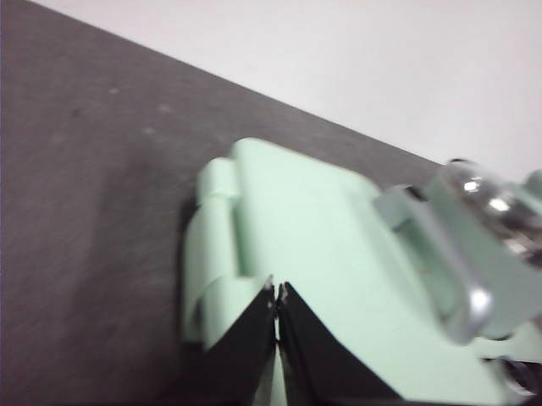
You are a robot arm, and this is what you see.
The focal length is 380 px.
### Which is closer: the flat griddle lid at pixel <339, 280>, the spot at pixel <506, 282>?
flat griddle lid at pixel <339, 280>

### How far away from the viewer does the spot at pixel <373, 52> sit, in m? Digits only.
0.724

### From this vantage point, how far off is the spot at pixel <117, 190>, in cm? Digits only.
35.1

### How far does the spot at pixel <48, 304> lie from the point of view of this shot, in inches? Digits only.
9.6

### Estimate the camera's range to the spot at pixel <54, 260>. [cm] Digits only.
26.9

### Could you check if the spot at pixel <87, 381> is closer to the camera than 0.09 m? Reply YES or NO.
NO

